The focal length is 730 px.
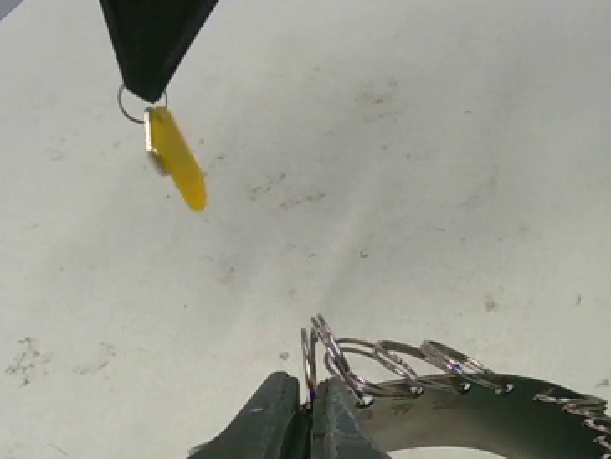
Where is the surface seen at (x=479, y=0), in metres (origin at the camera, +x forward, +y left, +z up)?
(0.587, -0.138, 0.179)

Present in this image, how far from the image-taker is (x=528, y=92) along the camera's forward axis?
0.483 m

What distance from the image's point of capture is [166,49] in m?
0.257

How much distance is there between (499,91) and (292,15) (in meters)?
0.232

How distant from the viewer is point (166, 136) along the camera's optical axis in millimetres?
283

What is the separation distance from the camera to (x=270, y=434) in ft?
0.343

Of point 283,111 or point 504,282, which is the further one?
point 283,111

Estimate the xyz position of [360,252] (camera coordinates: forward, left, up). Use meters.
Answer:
(0.415, -0.032, -0.014)

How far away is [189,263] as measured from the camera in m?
0.446

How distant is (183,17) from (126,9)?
0.018 meters

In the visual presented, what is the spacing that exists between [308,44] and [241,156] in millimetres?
143

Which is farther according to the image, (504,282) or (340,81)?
(340,81)

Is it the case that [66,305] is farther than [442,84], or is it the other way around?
[442,84]

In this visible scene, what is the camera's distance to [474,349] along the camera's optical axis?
34.5 centimetres

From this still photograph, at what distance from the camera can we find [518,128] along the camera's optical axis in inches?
18.08

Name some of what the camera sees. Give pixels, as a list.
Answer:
- keyring (499, 433)
- key (176, 163)

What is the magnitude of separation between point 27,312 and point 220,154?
0.553 ft

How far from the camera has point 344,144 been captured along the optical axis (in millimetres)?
493
